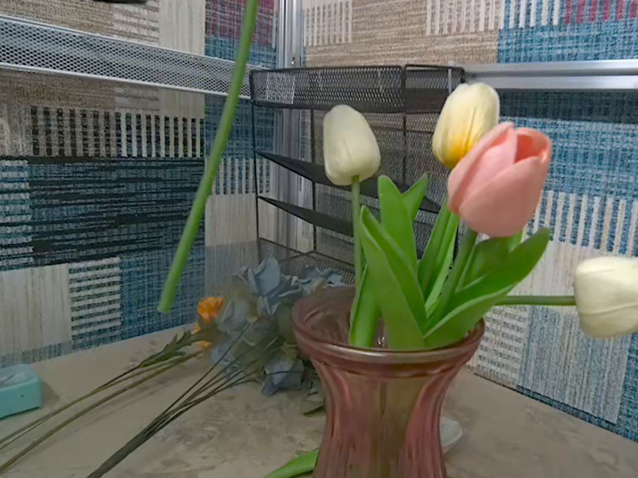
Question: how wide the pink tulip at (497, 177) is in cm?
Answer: 3cm.

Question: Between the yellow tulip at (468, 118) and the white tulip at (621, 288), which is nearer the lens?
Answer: The white tulip.

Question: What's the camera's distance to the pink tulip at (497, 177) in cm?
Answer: 18cm.

